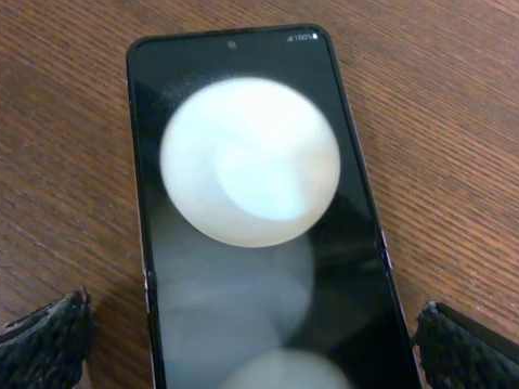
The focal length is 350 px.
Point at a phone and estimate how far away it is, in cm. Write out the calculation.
Pixel: (274, 306)
Endpoints: (139, 224), (374, 204)
Size in pixels = √((374 − 139)² + (224 − 204)²) = 236 px
True size ≈ 7.3 cm
Depth = focal length × true size / size in pixels = 350 × 7.3 / 236 = 10.8 cm
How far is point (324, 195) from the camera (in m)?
0.112
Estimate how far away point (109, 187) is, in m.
0.114
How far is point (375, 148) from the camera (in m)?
0.127
